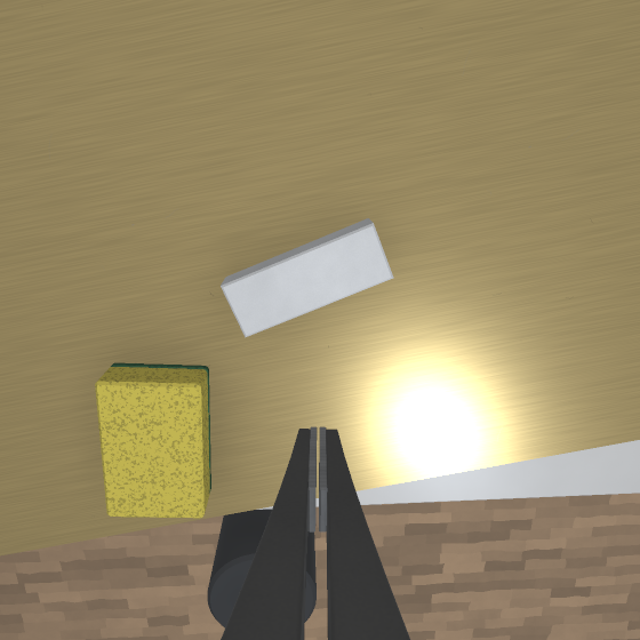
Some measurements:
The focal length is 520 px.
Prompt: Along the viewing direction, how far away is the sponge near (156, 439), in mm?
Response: Approx. 359 millimeters

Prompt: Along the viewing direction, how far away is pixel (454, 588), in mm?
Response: Approx. 1227 millimeters

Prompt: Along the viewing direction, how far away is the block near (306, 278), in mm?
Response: Approx. 335 millimeters

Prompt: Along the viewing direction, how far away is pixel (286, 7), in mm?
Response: Approx. 312 millimeters

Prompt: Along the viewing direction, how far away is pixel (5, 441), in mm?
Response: Approx. 394 millimeters

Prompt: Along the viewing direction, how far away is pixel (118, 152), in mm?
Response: Approx. 334 millimeters

